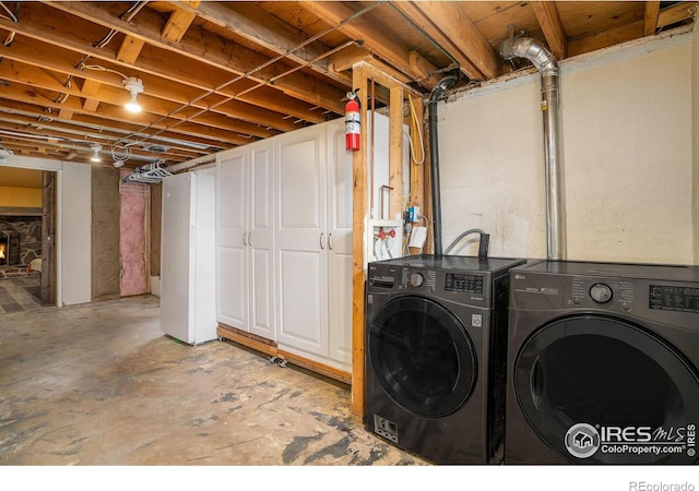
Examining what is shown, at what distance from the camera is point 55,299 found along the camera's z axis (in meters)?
4.92

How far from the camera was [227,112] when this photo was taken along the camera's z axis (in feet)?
9.55

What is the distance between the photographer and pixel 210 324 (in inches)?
135

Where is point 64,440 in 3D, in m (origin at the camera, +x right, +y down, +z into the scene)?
(-1.51, 1.04, 1.81)

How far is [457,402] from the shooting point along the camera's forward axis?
59.6 inches

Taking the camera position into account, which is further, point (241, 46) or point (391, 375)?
point (241, 46)

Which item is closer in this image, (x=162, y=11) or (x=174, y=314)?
(x=162, y=11)

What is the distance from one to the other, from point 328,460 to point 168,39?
2.33 m

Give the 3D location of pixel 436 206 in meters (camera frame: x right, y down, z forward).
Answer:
(0.58, -0.26, 2.28)

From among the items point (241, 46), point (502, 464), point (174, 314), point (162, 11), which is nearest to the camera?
point (502, 464)

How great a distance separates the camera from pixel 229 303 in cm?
336

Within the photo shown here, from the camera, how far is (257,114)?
10.1 ft

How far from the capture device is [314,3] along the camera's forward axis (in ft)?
4.91

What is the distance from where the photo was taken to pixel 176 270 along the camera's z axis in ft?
11.4

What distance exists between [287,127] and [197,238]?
1.41 meters

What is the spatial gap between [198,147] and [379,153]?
117 inches

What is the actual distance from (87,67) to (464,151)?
2.50 meters

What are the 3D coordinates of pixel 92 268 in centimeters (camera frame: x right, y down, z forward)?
(-391, 36, 518)

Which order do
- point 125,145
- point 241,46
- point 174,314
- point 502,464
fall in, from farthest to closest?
point 125,145, point 174,314, point 241,46, point 502,464

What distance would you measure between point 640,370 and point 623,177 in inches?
41.7

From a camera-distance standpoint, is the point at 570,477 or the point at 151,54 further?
the point at 151,54

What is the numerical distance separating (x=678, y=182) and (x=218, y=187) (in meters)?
3.45

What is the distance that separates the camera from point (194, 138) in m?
3.87
